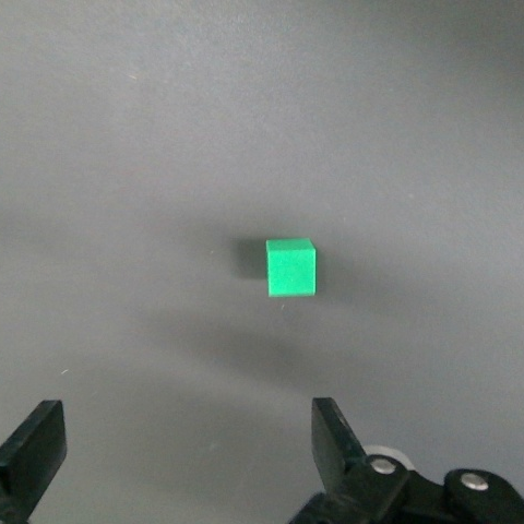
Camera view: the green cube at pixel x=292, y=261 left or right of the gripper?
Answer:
right
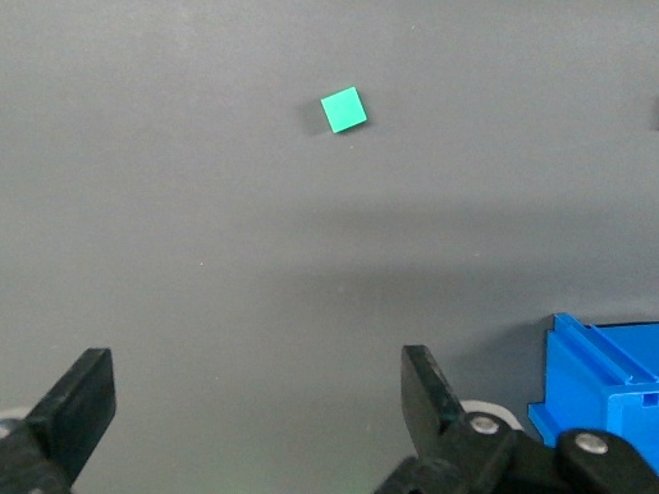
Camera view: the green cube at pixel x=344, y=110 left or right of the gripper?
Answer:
right
